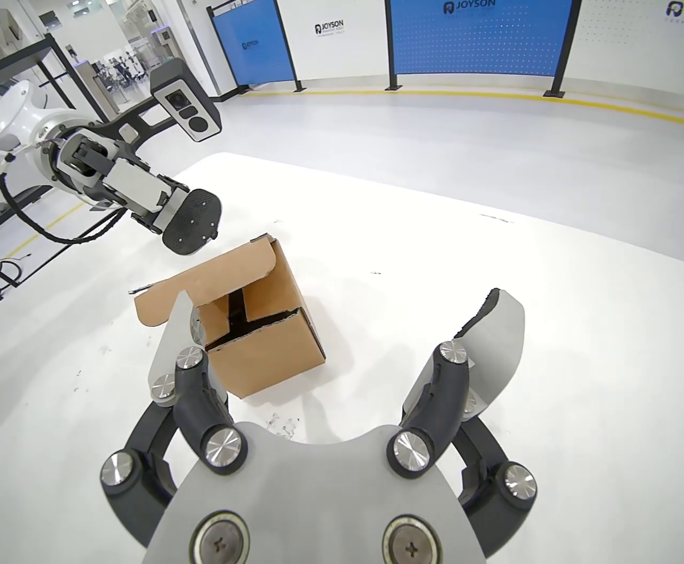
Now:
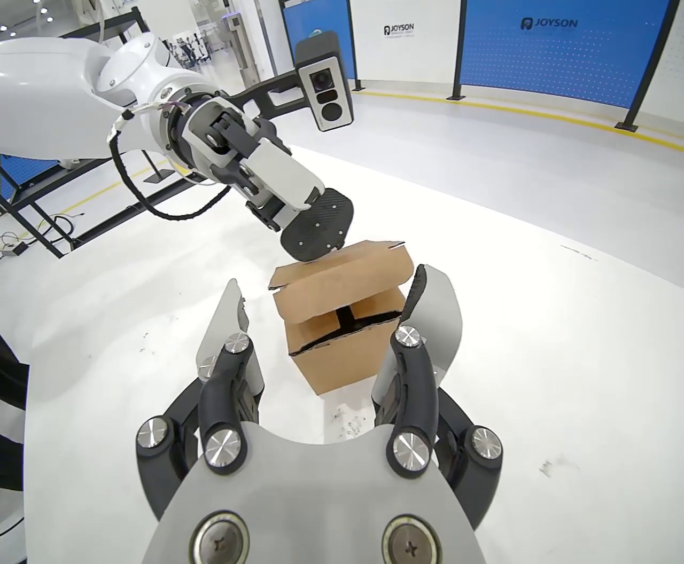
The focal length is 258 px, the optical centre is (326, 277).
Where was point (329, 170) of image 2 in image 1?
[258, 171]
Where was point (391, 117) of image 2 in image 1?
[335, 114]
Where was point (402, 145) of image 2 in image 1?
[349, 140]
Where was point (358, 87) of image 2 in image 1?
[299, 88]
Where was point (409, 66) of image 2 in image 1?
[345, 62]
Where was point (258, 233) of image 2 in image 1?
hidden
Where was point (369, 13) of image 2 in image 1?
[298, 13]
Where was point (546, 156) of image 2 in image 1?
[483, 132]
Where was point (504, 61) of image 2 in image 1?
[433, 47]
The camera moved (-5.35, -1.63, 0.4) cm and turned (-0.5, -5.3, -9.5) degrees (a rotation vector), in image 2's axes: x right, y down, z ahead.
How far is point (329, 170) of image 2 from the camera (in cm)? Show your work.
Match in image 1: (258, 171)
Lens distortion: small
Corrected for the turn = (258, 171) rotated by (0.5, 5.3, 9.5) degrees = (301, 162)
Shift in x = 301 - 329 = -28 px
Pixels from centre = 301 - 326 = -25 px
Depth = (focal length × move right - pixels from centre × move ahead) / shift = (258 × (-5.35) - (-25) × 0.4) / (-28) = (-1380.3 - (-10)) / (-28) = -1370.3 / (-28) = 48.9 cm
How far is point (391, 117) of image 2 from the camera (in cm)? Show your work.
Match in image 1: (335, 114)
Lens distortion: too large to triangulate
Depth by eye ≈ 243.5 cm
